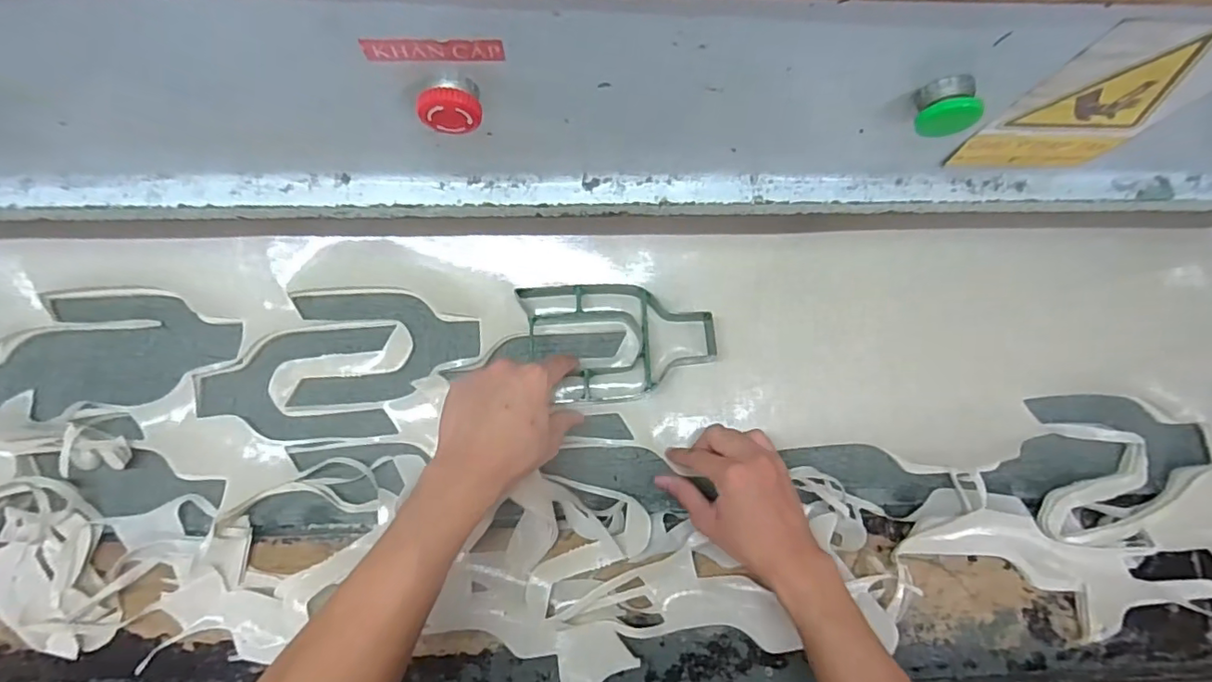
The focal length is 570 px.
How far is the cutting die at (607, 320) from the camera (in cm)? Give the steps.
Endpoints: (528, 343), (716, 343)
Real size ≈ 17.8 cm
Apparent size = 716 − 528 = 188 px
Depth = focal length × real size ÷ apparent size = 570 × 17.8 ÷ 188 = 54.0 cm
